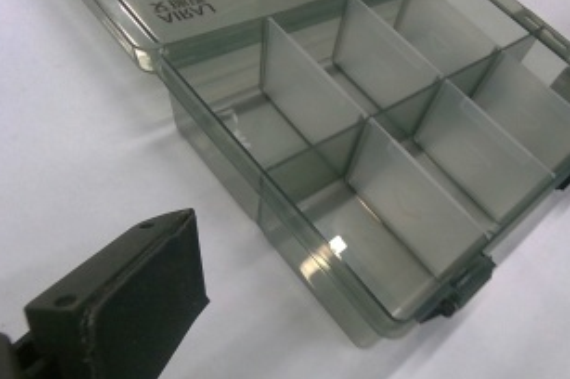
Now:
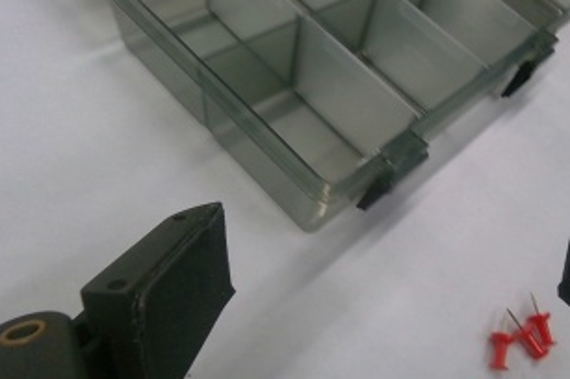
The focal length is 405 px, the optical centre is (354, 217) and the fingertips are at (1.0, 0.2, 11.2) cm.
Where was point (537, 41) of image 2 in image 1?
out of view
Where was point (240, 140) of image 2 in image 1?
[286, 238]
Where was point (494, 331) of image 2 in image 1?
out of view
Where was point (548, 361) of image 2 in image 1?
out of view
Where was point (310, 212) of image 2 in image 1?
[369, 336]
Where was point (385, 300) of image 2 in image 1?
out of view
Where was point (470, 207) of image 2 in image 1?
[527, 314]
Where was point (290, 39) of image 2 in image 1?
[352, 137]
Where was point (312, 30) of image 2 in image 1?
[376, 133]
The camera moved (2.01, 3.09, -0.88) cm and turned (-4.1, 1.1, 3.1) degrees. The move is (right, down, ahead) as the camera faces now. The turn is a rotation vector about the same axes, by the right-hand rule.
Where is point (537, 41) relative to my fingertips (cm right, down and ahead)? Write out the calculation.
In image 1: out of view, so can't triangulate
Estimated depth ≈ 19.9 cm
Right of the camera = (x - centre x) × depth / focal length = (537 - 354) × 19.9 / 405 = 9.0 cm
Down from the camera = (y - centre y) × depth / focal length = (41 - 217) × 19.9 / 405 = -8.6 cm
From the fingertips = (right, down, depth) - fingertips = (9.0, -8.6, 19.9) - (1.0, 0.2, 11.2) = (8.0, -8.8, 8.7) cm
If I closed now, would that point be between the fingertips? no
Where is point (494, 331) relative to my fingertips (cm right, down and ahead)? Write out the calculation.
In image 1: out of view, so can't triangulate
Estimated depth ≈ 16.6 cm
Right of the camera = (x - centre x) × depth / focal length = (494 - 354) × 16.6 / 405 = 5.7 cm
Down from the camera = (y - centre y) × depth / focal length = (331 - 217) × 16.6 / 405 = 4.7 cm
From the fingertips = (right, down, depth) - fingertips = (5.7, 4.7, 16.6) - (1.0, 0.2, 11.2) = (4.7, 4.5, 5.4) cm
If I closed now, would that point be between the fingertips? no
